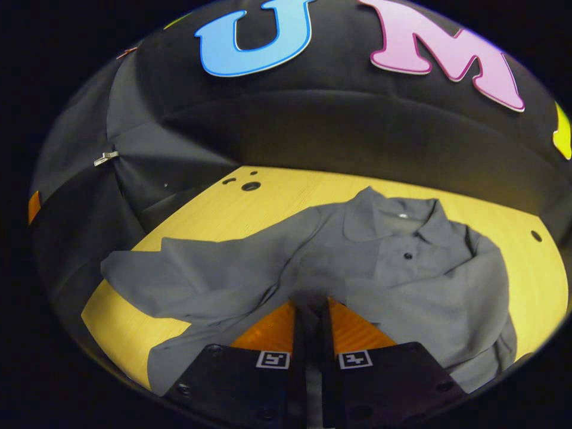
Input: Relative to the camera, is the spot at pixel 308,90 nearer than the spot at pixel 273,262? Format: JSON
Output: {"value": false}
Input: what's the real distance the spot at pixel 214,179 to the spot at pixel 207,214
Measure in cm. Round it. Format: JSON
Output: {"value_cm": 28}
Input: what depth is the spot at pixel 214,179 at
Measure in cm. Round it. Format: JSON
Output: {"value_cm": 67}
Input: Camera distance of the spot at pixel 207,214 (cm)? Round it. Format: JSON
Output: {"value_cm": 44}
